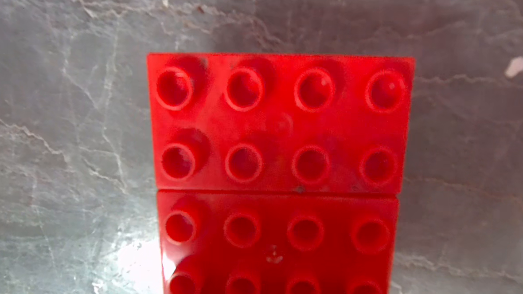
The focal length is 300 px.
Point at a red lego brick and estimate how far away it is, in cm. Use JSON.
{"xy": [275, 123], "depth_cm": 7.2}
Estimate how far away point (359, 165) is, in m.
0.072
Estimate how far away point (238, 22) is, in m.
0.104
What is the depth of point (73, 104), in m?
0.112
